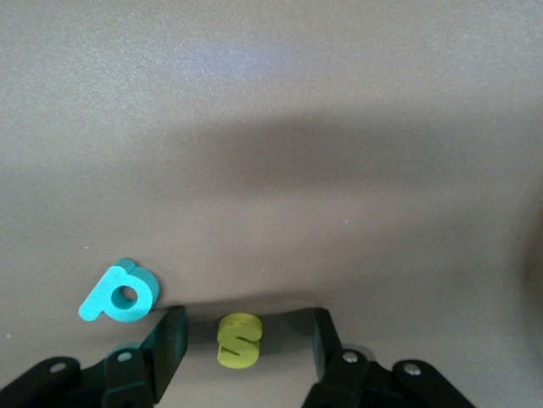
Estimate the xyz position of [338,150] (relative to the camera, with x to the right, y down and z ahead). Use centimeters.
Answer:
(2.7, -2.2, 13.4)

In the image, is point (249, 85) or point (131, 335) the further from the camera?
point (131, 335)

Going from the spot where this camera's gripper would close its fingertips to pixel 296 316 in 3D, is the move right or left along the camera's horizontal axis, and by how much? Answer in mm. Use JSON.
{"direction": "right", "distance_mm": 22}

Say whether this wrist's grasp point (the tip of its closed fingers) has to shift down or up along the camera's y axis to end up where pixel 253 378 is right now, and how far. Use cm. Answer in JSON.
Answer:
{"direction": "down", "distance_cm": 2.6}

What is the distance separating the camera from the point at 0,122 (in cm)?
12.8

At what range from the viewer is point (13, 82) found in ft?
0.41

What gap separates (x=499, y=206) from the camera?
142 millimetres

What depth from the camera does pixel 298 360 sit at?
6.32 inches

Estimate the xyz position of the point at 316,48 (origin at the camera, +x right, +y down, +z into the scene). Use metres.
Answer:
(0.016, -0.059, 0.124)

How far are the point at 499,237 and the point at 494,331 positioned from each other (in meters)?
0.05

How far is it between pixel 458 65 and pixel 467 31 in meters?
0.01

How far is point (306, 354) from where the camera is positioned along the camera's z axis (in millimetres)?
160

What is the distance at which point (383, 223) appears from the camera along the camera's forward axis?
0.468 ft

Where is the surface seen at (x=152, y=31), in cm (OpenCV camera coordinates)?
(-4.5, -6.5, 12.1)

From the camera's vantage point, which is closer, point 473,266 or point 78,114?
point 78,114

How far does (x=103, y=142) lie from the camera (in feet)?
0.43

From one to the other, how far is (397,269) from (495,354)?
72 mm

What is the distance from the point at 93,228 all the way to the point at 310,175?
9.6 centimetres

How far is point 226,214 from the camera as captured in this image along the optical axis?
0.460 ft

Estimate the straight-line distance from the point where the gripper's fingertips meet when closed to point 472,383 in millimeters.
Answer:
117

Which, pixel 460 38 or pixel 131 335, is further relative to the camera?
pixel 131 335

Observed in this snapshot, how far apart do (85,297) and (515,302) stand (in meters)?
0.20

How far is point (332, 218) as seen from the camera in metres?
0.14

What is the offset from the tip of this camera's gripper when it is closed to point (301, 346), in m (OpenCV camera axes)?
(0.024, 0.008, -0.006)

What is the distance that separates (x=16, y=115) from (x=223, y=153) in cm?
8.2
